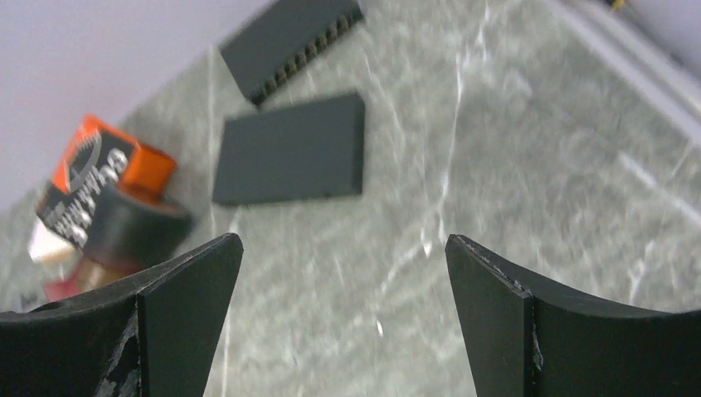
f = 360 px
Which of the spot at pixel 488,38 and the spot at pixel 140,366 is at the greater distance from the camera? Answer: The spot at pixel 488,38.
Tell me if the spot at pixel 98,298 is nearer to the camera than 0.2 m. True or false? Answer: True.
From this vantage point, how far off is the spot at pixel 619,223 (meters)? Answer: 0.246 m.
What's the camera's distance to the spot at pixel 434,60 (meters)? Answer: 0.345 m.
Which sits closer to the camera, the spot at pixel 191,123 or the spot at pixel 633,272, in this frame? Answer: The spot at pixel 633,272.
